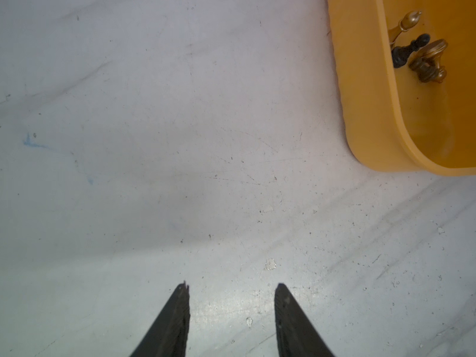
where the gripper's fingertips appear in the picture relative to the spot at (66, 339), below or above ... Above.
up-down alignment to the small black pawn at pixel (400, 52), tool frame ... Up by 10.4 centimetres.
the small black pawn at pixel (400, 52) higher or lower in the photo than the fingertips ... Higher.
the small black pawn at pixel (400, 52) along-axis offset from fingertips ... 18.3 centimetres.
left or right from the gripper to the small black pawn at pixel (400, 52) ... Right.
